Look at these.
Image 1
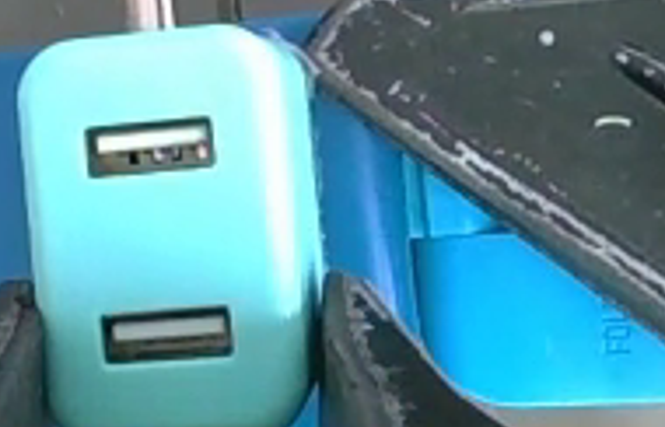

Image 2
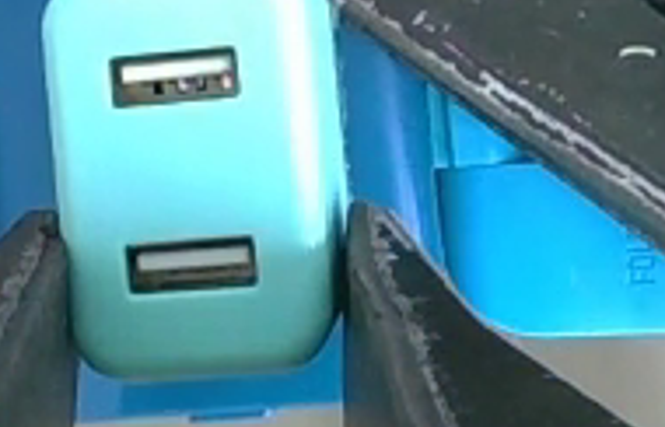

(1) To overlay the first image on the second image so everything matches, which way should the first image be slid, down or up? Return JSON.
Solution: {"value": "up"}
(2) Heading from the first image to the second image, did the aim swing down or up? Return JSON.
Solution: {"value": "down"}
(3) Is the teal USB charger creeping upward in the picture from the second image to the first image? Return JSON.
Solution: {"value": "no"}
